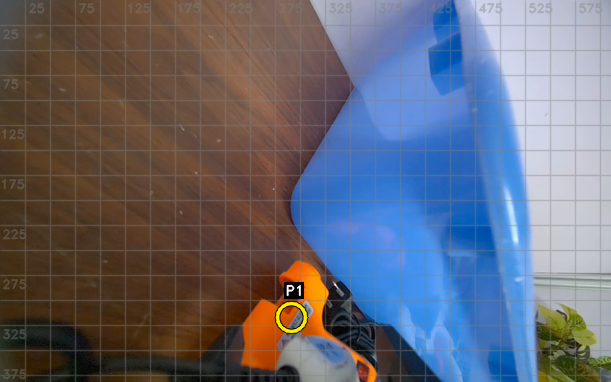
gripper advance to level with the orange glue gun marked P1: 2cm
